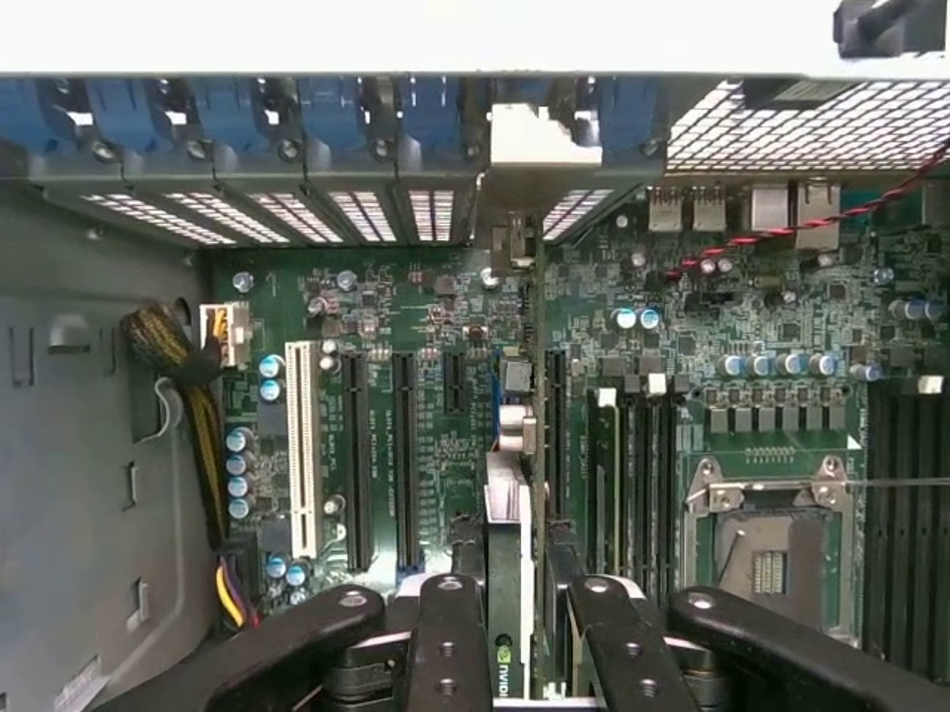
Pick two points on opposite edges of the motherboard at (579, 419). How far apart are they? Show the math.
Real size ~ 27.8 cm
Opposite edges: (226, 416), (873, 423)
Apparent size = sqrt((873 - 226)**2 + (423 - 416)**2) = 647 px
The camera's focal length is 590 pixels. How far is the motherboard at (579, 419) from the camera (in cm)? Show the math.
Distance = focal length * real size / apparent size = 590 * 27.8 / 647 = 25.4 cm
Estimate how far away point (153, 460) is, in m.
0.198
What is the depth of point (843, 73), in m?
0.096
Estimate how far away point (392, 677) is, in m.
0.095
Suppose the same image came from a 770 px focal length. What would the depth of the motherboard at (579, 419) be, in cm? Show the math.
Distance = focal length * real size / apparent size = 770 * 27.8 / 647 = 33.1 cm
